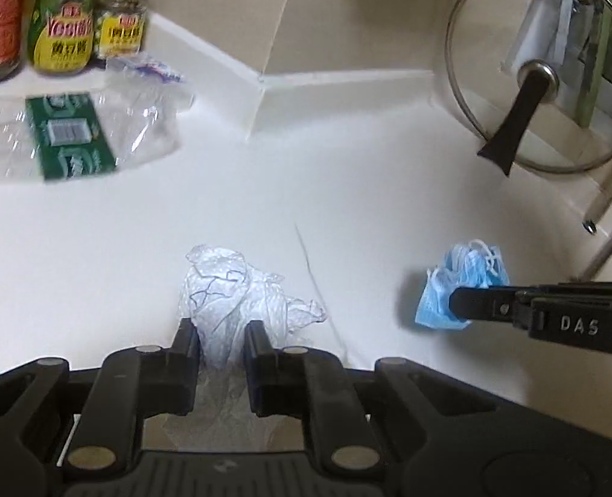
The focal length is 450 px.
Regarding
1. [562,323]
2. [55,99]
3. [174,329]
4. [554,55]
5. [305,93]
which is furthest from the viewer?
[554,55]

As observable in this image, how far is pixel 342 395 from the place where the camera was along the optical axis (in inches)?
3.40

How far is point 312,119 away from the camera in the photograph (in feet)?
1.56

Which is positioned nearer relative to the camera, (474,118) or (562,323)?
(562,323)

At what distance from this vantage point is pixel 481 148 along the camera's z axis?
675mm

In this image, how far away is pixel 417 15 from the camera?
543 millimetres

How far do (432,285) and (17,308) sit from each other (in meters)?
0.24

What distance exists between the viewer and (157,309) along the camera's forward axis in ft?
0.78

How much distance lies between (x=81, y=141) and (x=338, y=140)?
0.921ft

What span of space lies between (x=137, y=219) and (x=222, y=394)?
0.584 feet

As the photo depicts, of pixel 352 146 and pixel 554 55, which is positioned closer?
pixel 352 146

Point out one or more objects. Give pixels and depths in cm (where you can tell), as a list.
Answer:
- small packet [146, 68]: 38.3 cm
- crumpled clear-white plastic wrapper [230, 297]
- glass pot lid [544, 74]
- mask [460, 282]: 26.8 cm
- green label [43, 137]: 27.1 cm

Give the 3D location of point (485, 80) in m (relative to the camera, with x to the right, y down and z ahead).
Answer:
(0.318, -0.276, 0.691)

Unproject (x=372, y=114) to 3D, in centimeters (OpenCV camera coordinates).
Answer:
(9.2, -17.6, 58.1)

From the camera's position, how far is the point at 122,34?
1.330 ft

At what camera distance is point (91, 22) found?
371 mm

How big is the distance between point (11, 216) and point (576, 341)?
0.33 metres

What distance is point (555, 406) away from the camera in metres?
0.30
